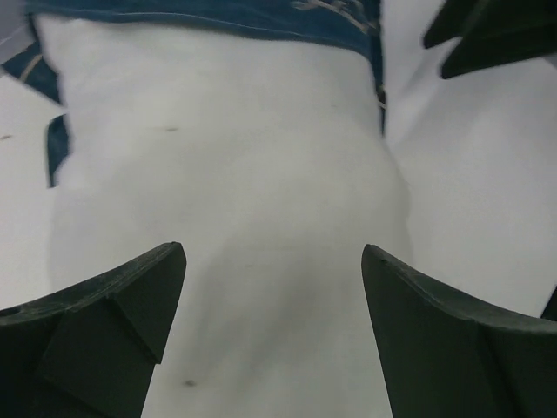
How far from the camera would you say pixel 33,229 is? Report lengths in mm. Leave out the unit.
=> 380
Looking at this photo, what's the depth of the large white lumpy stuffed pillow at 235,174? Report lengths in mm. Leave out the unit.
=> 227
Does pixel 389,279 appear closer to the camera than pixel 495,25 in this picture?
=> yes
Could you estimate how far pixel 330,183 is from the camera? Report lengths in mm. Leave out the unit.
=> 237
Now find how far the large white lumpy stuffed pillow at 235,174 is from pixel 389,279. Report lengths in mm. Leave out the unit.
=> 144
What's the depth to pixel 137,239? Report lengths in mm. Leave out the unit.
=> 218
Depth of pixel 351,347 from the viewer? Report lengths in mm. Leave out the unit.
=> 223
